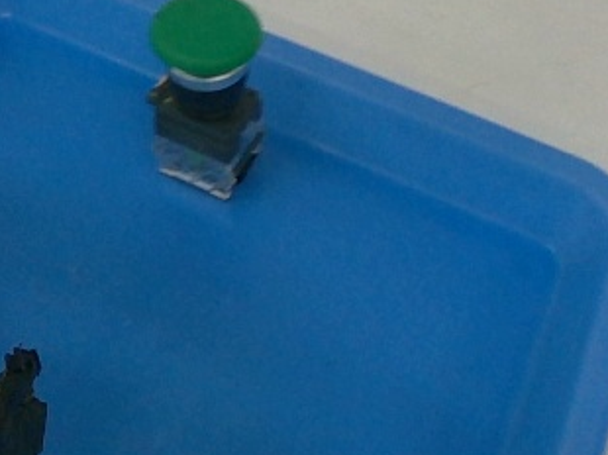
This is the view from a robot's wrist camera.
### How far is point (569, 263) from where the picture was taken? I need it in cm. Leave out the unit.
30.3

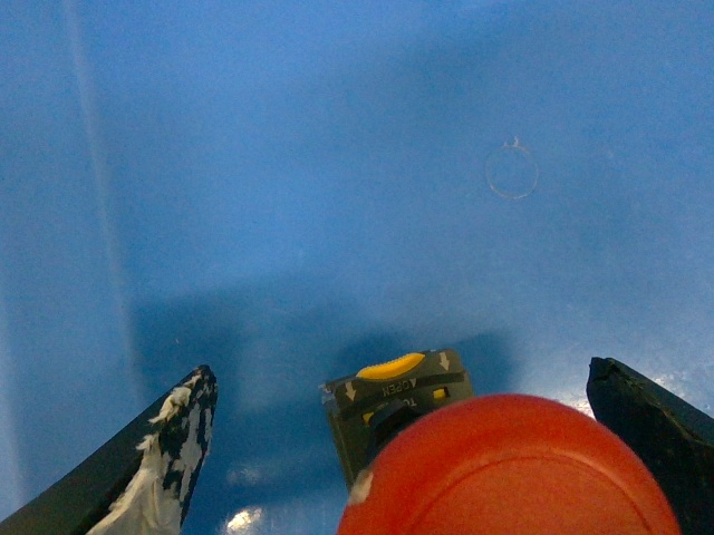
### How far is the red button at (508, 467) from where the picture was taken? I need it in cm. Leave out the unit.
5.8

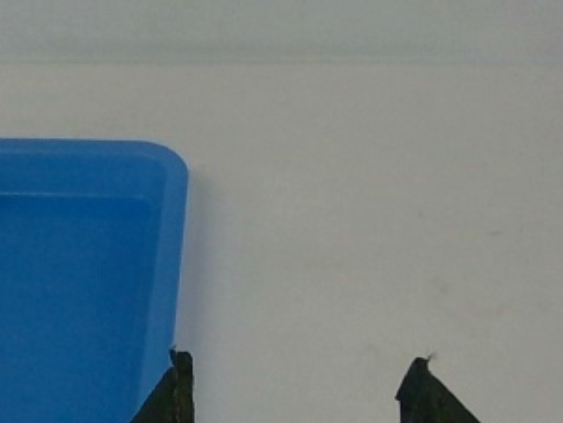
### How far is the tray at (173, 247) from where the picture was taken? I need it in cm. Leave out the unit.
40.8

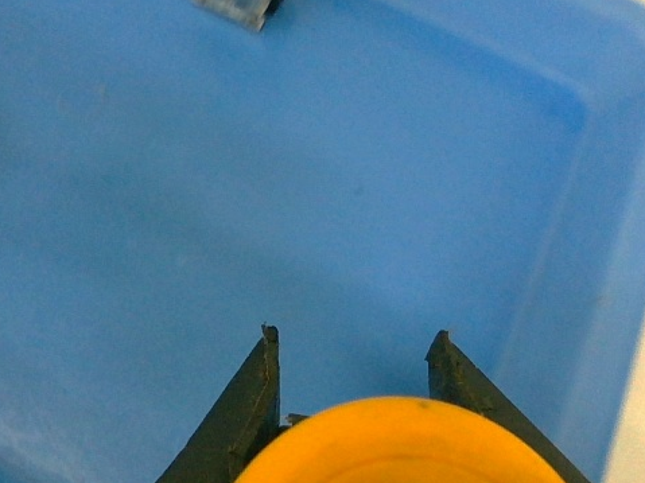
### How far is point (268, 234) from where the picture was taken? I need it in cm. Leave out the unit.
18.3

